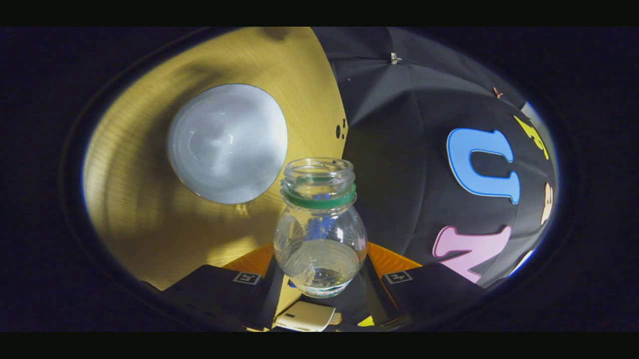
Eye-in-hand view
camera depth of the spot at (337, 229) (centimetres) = 8.8
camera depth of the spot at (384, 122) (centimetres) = 47.7
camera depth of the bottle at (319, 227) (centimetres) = 8.6
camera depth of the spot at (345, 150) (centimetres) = 55.6
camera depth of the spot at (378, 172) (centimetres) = 45.4
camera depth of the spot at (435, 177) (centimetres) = 34.3
